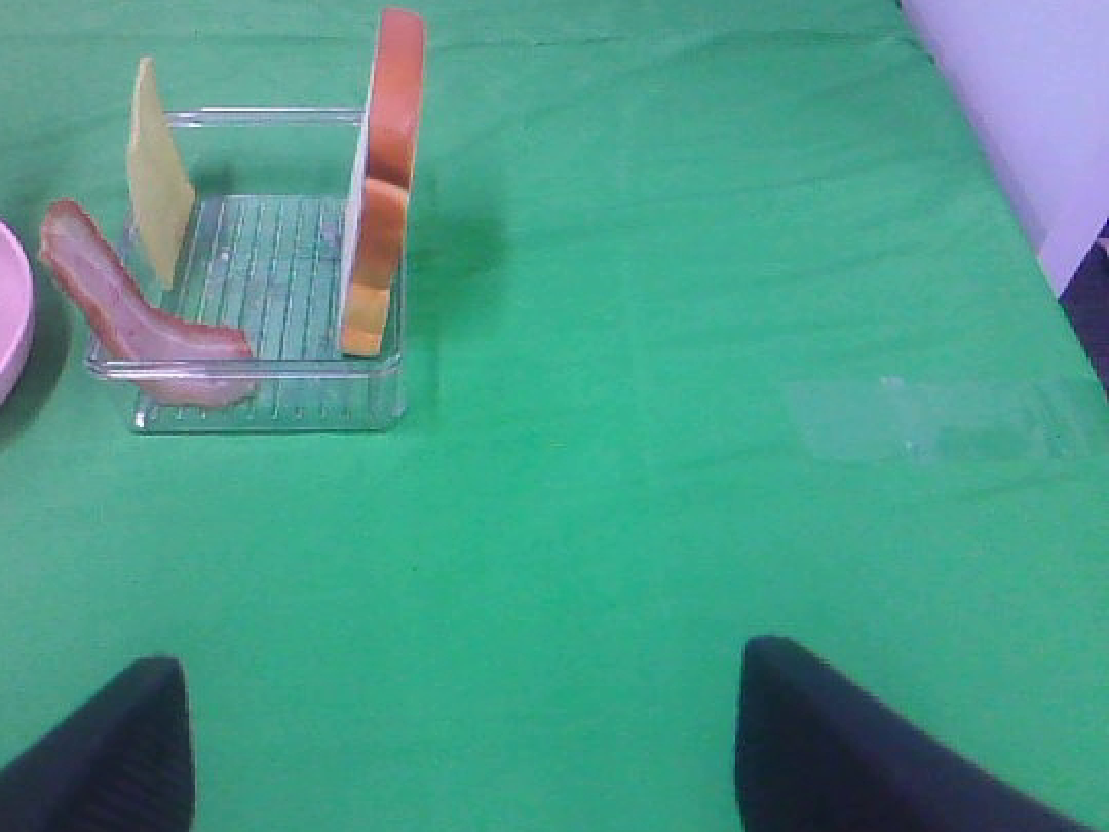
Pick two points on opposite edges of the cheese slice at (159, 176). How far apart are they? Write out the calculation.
Actual size ≈ 9.8 cm
Opposite edges: (140, 61), (174, 265)
Apparent size = sqrt((174 - 140)^2 + (265 - 61)^2) = 207 px
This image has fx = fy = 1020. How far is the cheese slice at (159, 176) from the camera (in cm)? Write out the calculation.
Depth = focal length * actual size / apparent size = 1020 * 9.8 / 207 = 48.3 cm
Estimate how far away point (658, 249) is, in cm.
54.7
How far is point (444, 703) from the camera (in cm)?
38.1
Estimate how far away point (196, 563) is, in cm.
41.9
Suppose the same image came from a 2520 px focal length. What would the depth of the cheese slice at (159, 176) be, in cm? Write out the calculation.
Depth = focal length * actual size / apparent size = 2520 * 9.8 / 207 = 119.3 cm
